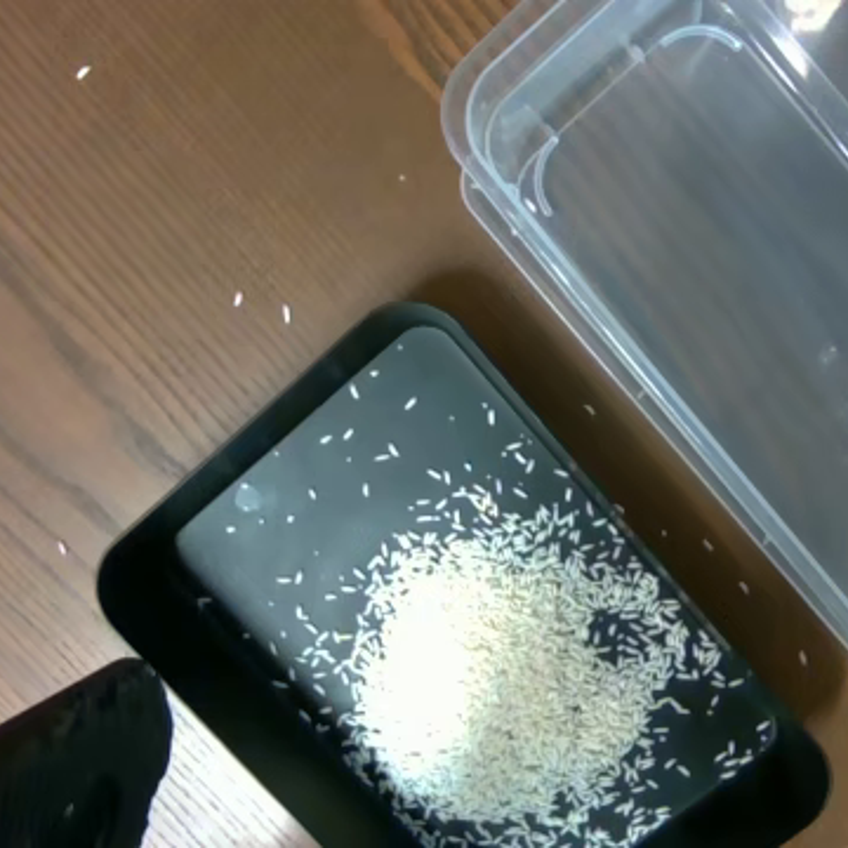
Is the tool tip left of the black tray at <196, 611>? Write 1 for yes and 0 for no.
0
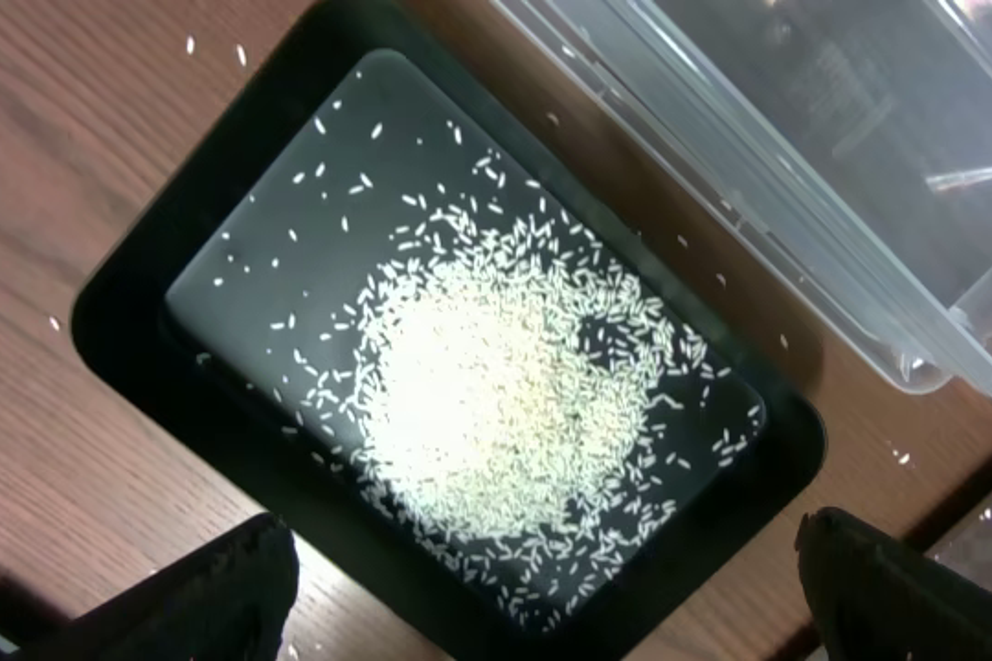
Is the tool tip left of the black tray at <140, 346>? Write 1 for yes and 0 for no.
0
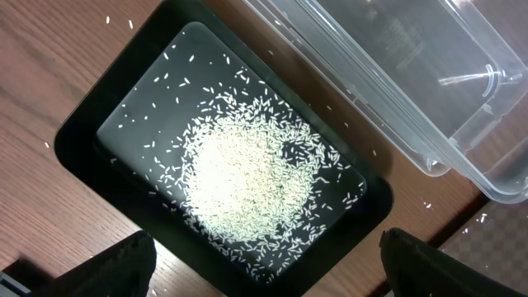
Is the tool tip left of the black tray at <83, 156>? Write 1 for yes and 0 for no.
0
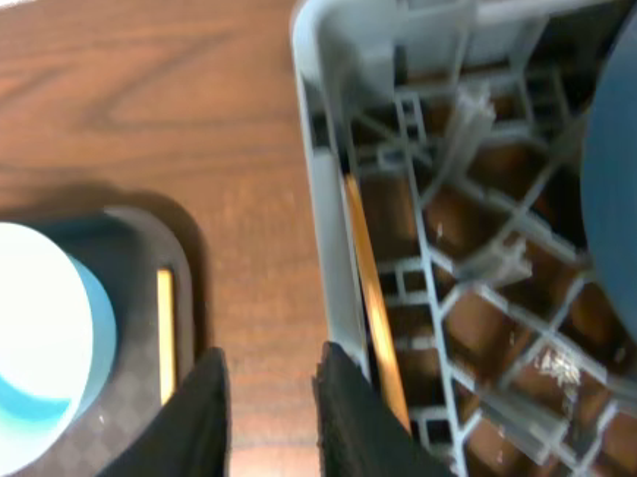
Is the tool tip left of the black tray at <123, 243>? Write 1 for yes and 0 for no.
0
